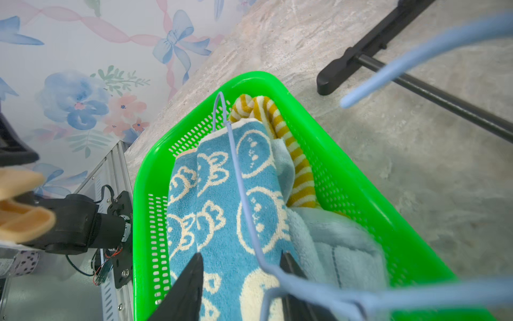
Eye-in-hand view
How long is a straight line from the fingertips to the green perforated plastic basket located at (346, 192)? 4.2 inches
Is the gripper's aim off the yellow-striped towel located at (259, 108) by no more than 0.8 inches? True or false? false
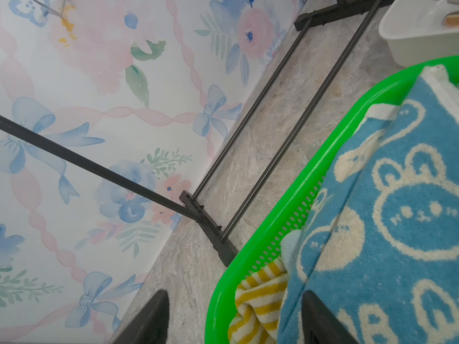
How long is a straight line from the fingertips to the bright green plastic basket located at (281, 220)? 6.2 inches
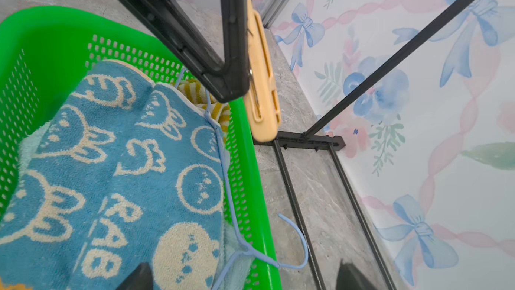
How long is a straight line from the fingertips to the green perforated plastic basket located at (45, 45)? 12.2 inches
